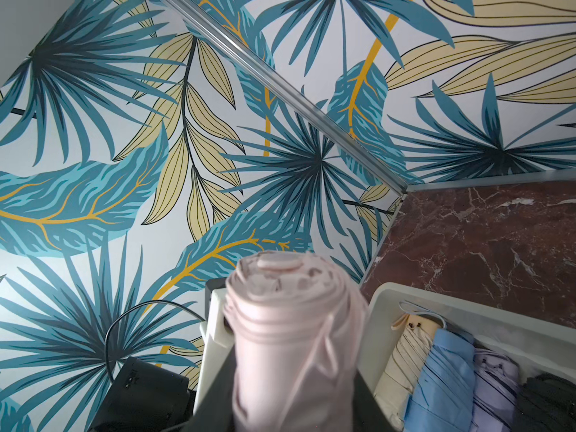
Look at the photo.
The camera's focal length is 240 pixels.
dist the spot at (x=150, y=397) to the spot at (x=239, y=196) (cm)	50
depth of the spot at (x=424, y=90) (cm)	45
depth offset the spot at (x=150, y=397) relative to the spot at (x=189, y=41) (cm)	-41
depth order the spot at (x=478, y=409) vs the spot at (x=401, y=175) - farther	spot at (x=401, y=175)
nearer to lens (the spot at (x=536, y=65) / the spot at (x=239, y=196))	spot at (x=536, y=65)
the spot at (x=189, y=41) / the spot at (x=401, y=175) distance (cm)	68
